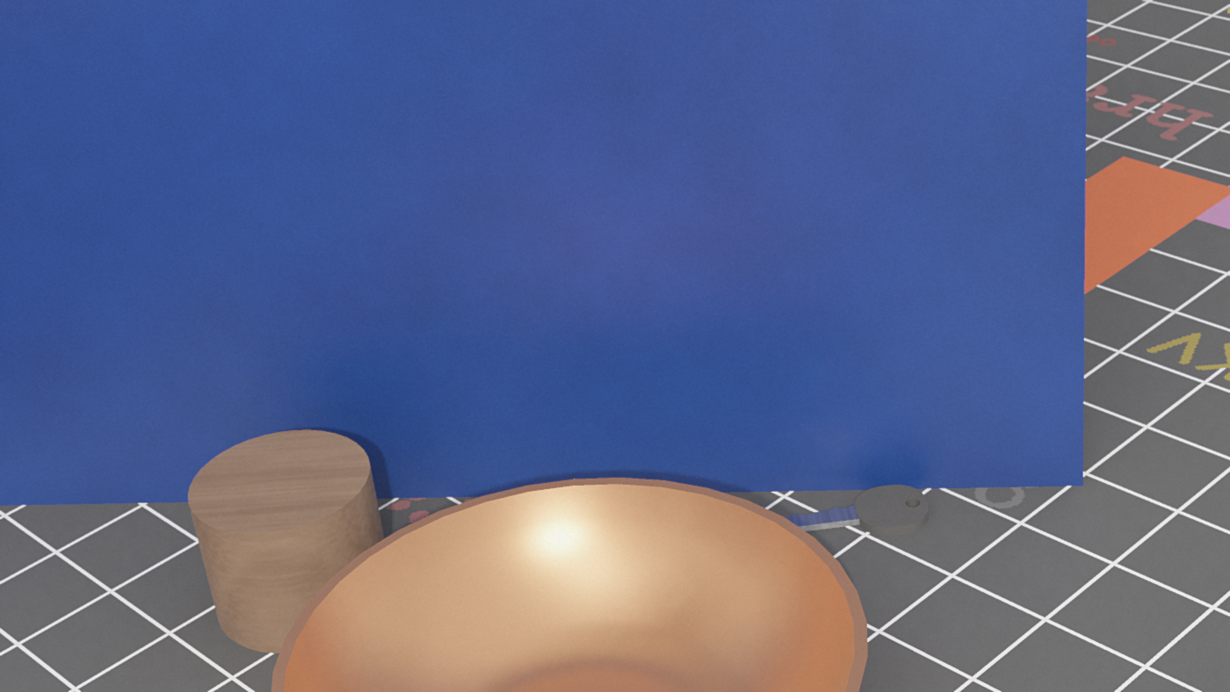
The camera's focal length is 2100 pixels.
The spot at pixel column 612, row 208 — depth, in millimetres? Leave out the unit.
554
How much is the distance from the cylinder @ column 280, row 527 to the key @ column 874, row 512, in millimetres? Leave out the unit.
161
Guess how far the cylinder @ column 280, row 527 is from the lens. Report lengths in millimetres. Leave out the unit.
536
What's the length of the vector from the spot at pixel column 222, row 469 to the spot at pixel column 406, row 303, in millimetres? Leave out the unit.
67
what's the real distance the spot at pixel column 612, row 208 to the spot at pixel column 1074, row 153
Report lengths in millimetres. Leave out the unit.
120
